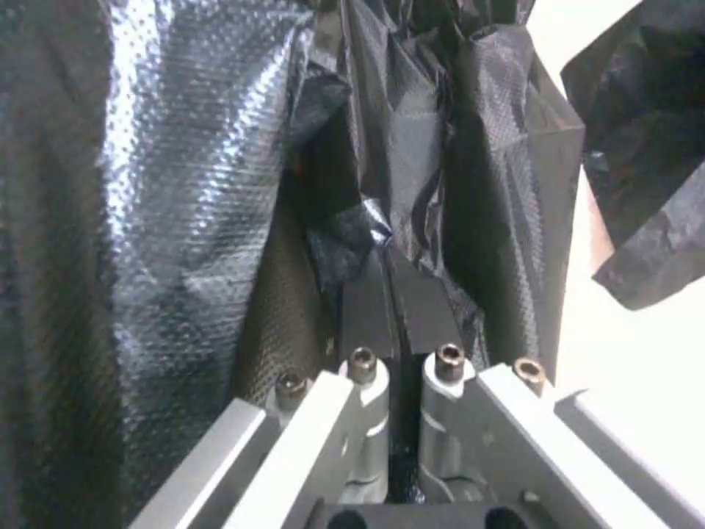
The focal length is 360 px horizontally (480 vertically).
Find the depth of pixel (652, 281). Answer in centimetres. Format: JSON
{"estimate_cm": 31.6}

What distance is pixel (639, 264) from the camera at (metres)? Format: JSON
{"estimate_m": 0.314}

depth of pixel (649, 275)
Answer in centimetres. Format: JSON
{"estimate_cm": 31.5}

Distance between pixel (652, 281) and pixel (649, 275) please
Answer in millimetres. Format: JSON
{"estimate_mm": 5}

